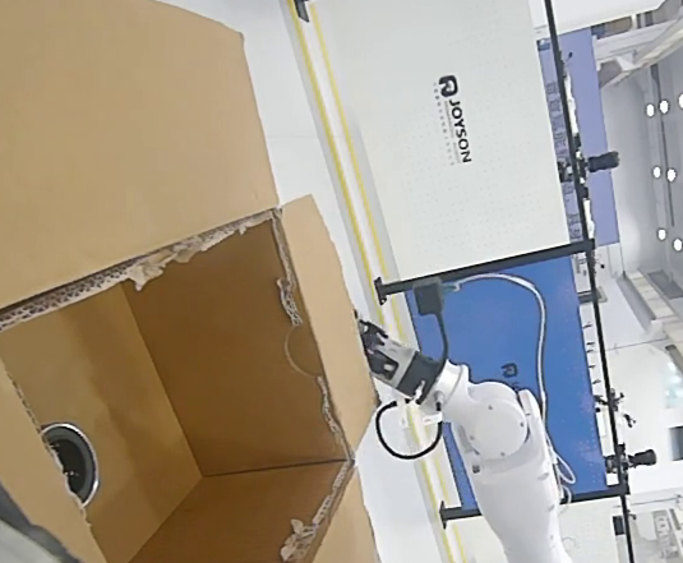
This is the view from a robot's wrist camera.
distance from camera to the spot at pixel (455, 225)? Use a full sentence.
Measured from the camera, the spot at pixel (455, 225) is 319.0 cm away.
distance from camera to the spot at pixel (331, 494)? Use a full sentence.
Measured from the camera, the spot at pixel (331, 494) is 49.9 cm away.
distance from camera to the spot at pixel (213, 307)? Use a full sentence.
Measured from the camera, the spot at pixel (213, 307) is 54.1 cm away.
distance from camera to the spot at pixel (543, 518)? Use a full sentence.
Measured from the camera, the spot at pixel (543, 518) is 67.2 cm away.
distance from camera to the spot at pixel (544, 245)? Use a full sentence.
Measured from the camera, the spot at pixel (544, 245) is 306.5 cm away.
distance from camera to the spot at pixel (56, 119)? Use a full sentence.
Measured from the camera, the spot at pixel (56, 119) is 27.1 cm away.
